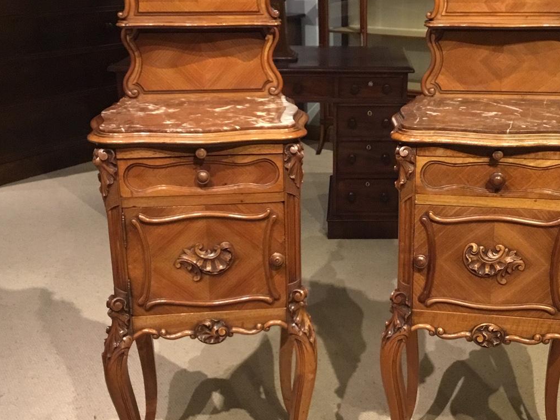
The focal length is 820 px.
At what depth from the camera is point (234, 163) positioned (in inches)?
74.9

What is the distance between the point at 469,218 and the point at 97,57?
438 cm

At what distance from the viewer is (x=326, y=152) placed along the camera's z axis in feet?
19.2

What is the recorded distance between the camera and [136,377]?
2930 millimetres

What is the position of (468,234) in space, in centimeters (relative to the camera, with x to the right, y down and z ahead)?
(44, 6, 189)

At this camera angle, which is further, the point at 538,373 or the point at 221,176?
the point at 538,373

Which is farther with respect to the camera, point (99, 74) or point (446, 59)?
point (99, 74)

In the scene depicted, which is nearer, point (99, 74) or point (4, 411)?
point (4, 411)

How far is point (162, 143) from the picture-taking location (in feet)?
6.08

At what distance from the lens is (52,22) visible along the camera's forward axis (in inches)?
213

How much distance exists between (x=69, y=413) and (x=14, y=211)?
230cm

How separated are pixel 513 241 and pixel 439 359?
1.19 meters

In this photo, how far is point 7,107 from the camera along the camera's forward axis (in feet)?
17.2

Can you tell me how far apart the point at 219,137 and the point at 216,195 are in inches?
5.6

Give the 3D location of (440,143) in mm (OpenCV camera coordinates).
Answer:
(359, -148, 1815)

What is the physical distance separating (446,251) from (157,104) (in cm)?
84

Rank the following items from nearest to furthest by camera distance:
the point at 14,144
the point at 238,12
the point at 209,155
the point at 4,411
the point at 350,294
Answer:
the point at 209,155
the point at 238,12
the point at 4,411
the point at 350,294
the point at 14,144

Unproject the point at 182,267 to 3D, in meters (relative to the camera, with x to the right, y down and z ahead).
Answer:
(-0.23, 0.14, 1.96)

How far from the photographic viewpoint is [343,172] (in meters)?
4.09

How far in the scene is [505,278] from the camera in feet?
6.23

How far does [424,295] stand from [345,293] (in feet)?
5.13

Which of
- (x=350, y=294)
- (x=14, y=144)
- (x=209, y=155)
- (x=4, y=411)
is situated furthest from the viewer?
(x=14, y=144)

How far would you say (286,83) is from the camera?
4.05 metres
